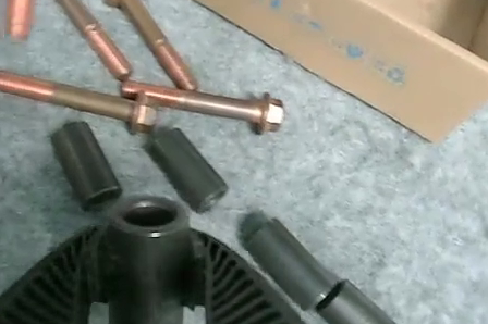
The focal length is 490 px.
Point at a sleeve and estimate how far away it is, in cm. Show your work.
Pixel: (144, 261)
Endpoints: (94, 278), (203, 278)
Size in the image = 203 − 94 = 109 px
True size ≈ 2.4 cm
Distance = focal length × true size ÷ size in the image = 490 × 2.4 ÷ 109 = 10.8 cm
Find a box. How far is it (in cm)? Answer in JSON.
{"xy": [337, 4], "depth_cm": 22.6}
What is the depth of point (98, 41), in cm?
23.8
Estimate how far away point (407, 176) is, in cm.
23.9
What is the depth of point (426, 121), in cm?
24.2
